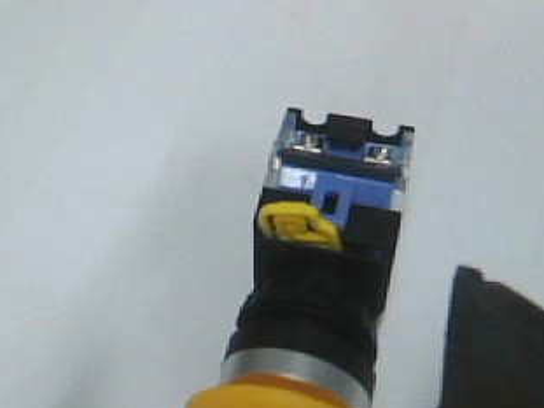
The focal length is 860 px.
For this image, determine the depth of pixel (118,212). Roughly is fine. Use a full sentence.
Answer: Pixel (118,212) has a depth from the camera of 22 centimetres.
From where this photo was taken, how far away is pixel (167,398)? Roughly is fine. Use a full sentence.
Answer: The scene depth at pixel (167,398) is 19 centimetres.
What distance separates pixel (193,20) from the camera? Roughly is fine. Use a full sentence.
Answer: The camera sees pixel (193,20) at a depth of 27 centimetres.
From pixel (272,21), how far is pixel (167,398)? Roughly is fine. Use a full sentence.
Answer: The estimated distance from pixel (167,398) to pixel (272,21) is 13 centimetres.
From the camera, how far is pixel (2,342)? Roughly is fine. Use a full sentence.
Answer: Along the camera's viewing axis, pixel (2,342) is 20 centimetres out.
